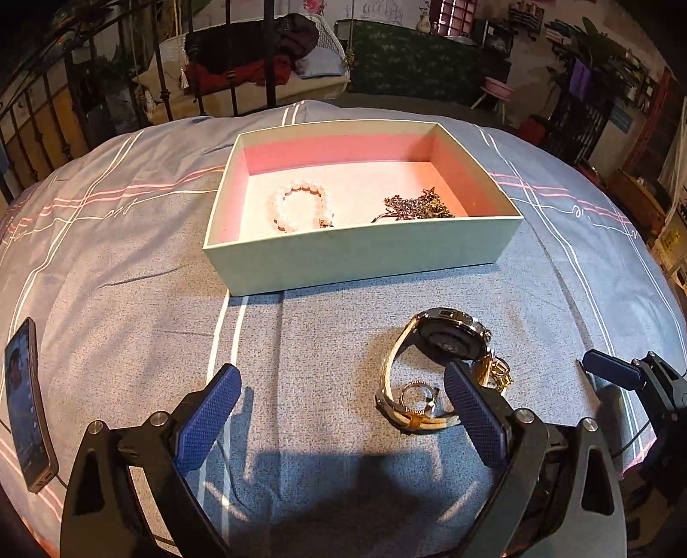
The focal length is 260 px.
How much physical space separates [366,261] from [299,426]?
10.0cm

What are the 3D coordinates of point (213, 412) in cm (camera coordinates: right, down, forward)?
(-4.8, 4.5, 8.1)

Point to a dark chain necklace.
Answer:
(419, 208)

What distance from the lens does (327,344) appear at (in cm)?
14.6

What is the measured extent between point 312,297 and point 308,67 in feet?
4.825

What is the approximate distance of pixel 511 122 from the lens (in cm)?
200.4

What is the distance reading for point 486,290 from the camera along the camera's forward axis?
0.172 m

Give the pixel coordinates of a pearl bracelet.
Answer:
[301, 204]

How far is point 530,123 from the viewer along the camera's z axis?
1334 millimetres

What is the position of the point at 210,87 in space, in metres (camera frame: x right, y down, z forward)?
(-0.651, -0.987, 0.879)

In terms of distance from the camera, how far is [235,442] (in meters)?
0.110

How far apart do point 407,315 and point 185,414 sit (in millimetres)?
130

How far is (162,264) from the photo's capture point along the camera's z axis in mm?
173

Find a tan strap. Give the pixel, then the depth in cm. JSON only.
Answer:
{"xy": [387, 365], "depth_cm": 12.1}

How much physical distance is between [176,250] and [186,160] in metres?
0.175

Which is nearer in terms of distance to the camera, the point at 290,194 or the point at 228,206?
the point at 228,206

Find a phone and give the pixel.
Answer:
[26,404]

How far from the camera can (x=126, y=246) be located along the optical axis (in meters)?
0.181

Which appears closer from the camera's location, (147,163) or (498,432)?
(498,432)

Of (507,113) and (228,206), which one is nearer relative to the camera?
(228,206)

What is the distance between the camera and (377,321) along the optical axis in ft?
0.505
